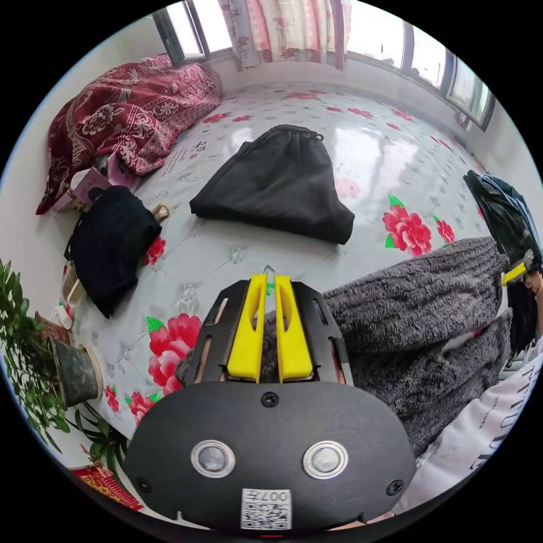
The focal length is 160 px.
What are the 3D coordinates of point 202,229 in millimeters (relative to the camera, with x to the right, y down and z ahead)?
(-156, -99, 315)

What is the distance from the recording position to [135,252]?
268 mm

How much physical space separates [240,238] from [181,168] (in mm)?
395

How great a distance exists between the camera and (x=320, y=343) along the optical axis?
71 mm

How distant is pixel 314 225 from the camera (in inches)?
9.86

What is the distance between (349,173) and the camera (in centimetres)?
33.5

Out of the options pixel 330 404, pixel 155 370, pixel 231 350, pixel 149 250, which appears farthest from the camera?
pixel 149 250

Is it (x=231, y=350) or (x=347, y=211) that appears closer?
(x=231, y=350)

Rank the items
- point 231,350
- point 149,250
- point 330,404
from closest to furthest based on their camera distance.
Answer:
point 330,404
point 231,350
point 149,250

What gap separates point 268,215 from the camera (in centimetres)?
26.2

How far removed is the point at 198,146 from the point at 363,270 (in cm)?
68.3

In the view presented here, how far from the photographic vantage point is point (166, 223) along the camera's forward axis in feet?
1.102

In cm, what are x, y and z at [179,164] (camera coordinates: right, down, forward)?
(-33.3, -38.9, 41.9)

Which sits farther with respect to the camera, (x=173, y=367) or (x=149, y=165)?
(x=149, y=165)

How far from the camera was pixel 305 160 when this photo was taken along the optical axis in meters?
0.303

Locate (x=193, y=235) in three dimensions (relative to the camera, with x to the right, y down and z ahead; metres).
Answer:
(-0.176, -0.088, 0.314)

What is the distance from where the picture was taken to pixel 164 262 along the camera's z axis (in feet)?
0.986

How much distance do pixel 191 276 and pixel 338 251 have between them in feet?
0.916

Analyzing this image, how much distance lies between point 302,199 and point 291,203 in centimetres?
2.2

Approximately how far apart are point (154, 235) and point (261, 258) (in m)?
0.270

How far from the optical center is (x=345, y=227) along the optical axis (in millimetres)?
239

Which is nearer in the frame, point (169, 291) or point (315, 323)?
point (315, 323)

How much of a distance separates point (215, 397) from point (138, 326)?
361mm
